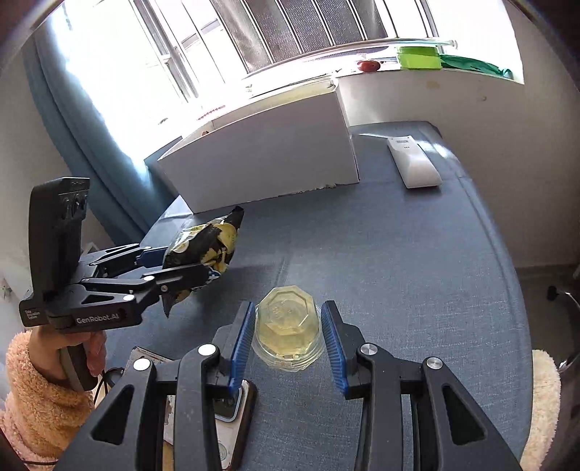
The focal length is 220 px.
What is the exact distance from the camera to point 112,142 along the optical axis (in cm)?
47.7

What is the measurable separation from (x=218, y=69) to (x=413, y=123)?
0.86 metres

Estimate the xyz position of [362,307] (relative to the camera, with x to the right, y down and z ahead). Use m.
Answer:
(0.056, 0.042, 0.154)

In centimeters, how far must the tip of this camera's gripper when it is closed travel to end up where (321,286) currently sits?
5.8

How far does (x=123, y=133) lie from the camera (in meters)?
0.52

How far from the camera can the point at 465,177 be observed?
0.649 feet

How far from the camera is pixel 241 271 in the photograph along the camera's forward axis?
0.23 m

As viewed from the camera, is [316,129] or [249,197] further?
[249,197]

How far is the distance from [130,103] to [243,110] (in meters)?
0.62

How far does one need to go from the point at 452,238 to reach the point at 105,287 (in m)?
0.28

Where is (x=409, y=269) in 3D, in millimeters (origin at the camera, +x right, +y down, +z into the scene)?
(98, 16, 158)

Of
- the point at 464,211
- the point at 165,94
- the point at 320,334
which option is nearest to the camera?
the point at 320,334

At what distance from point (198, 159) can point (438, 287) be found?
315 mm

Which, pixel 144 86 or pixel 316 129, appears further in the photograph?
pixel 144 86

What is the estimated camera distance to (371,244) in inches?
7.46

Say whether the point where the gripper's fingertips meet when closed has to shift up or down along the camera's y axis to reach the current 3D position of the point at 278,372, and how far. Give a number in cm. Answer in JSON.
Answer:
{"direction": "down", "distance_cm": 5.1}

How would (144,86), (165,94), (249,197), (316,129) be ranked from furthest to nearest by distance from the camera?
(165,94), (144,86), (249,197), (316,129)

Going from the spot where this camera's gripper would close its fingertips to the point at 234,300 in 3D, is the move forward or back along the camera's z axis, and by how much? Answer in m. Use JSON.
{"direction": "forward", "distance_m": 0.073}

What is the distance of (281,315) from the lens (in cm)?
11.0

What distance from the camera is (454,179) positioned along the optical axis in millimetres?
201

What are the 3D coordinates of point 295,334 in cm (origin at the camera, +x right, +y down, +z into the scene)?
(0.5, 4.3, 10.8)

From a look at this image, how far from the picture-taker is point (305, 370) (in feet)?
0.45

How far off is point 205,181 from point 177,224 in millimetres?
114

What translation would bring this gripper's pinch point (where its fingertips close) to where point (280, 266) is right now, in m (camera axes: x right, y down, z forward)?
(-0.006, -0.021, 0.083)

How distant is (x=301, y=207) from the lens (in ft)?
0.87

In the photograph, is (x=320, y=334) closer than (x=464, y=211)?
Yes

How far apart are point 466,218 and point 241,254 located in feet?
0.79
